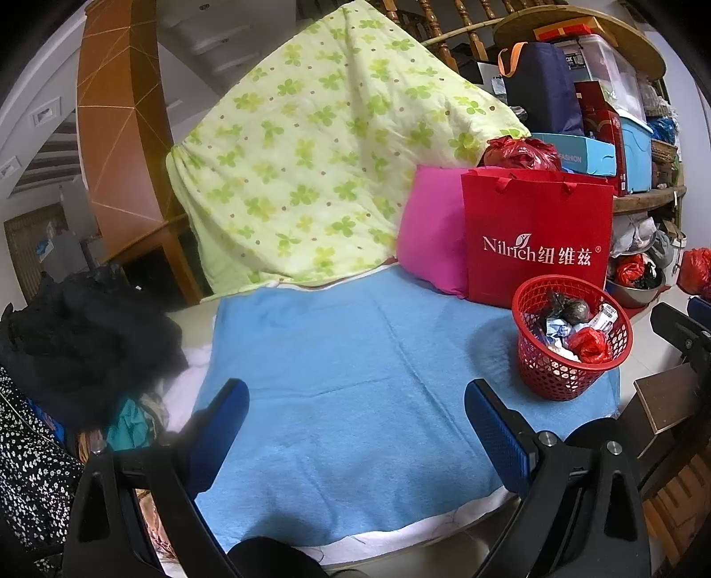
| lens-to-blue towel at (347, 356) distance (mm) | 625 |
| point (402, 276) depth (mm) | 918 |
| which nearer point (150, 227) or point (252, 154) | point (150, 227) |
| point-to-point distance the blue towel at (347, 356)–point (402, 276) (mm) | 406 |
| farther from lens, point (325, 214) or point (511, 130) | point (325, 214) |
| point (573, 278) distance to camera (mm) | 417 |
